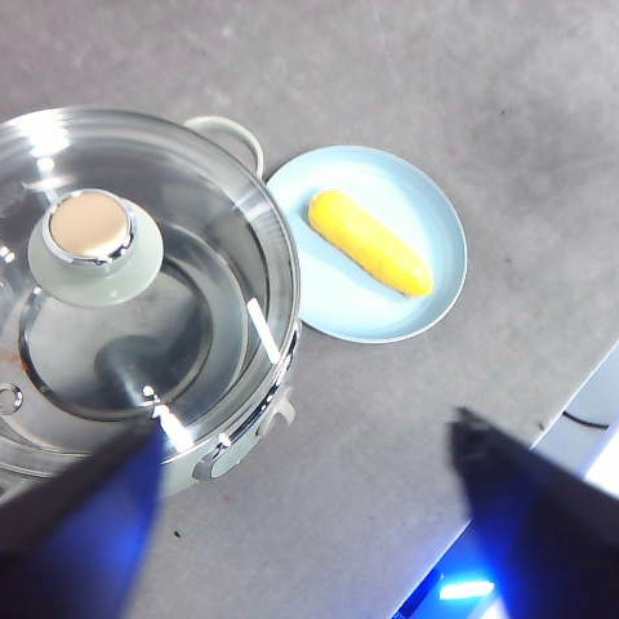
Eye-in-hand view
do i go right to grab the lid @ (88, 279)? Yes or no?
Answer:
No
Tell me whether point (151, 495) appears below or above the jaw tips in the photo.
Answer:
Below
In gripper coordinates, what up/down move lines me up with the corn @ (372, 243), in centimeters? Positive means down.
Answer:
5.3
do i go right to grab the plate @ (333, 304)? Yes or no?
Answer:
Yes
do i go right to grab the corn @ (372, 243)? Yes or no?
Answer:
Yes
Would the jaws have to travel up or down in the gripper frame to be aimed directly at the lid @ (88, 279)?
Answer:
down
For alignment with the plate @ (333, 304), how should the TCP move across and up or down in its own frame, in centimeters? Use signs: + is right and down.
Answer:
[2.1, 10.5]
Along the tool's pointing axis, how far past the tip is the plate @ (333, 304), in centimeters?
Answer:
37.2
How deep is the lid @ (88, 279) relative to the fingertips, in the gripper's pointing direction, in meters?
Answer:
0.187
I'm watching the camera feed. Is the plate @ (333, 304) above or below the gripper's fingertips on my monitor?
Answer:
Above
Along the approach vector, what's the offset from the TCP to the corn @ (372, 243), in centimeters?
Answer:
38.8
